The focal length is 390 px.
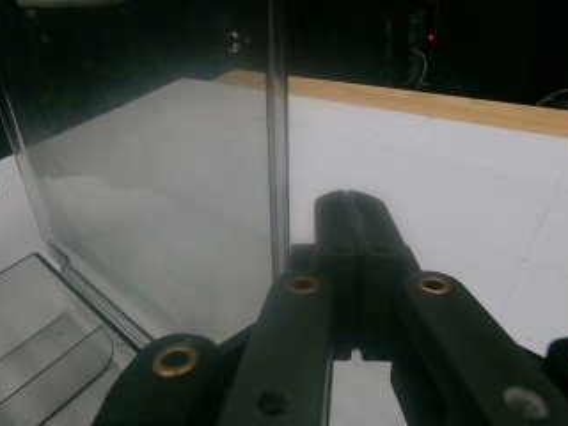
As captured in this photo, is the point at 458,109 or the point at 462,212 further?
the point at 458,109

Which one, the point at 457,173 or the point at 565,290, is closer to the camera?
the point at 565,290

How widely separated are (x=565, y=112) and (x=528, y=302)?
0.851 ft

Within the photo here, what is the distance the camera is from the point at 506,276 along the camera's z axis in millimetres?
197

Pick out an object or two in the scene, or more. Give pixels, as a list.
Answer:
- lid [144,178]

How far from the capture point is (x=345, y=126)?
1.223 feet

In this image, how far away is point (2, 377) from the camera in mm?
209

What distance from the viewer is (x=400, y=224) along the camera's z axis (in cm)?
24.6

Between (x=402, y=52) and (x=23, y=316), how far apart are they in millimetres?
1759

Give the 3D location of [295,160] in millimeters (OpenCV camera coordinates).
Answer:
(11, -46, 337)

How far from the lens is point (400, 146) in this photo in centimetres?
32.6

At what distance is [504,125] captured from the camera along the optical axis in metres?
0.334

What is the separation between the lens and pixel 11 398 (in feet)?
0.648

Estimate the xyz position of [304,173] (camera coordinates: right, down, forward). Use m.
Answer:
(0.017, -0.033, 0.318)

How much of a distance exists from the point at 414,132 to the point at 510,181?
0.104 m

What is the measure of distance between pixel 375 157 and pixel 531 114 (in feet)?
0.557

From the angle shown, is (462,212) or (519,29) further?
(519,29)

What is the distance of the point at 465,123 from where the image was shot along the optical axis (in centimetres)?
33.9
